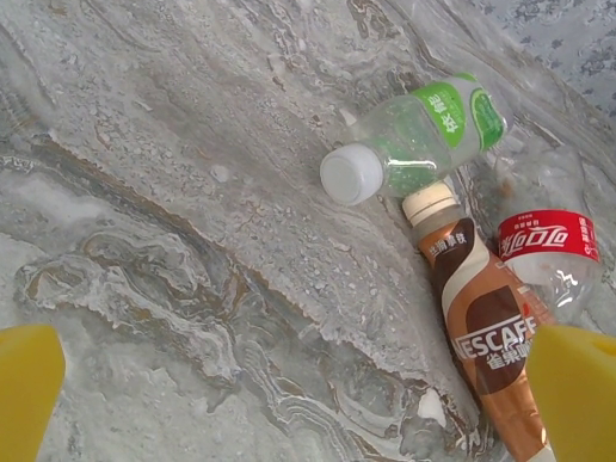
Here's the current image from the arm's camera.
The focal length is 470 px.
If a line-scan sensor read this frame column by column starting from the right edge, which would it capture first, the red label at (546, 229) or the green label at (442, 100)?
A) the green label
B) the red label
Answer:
B
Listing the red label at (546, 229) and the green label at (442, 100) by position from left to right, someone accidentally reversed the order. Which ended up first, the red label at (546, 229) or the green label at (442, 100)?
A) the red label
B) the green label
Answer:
A
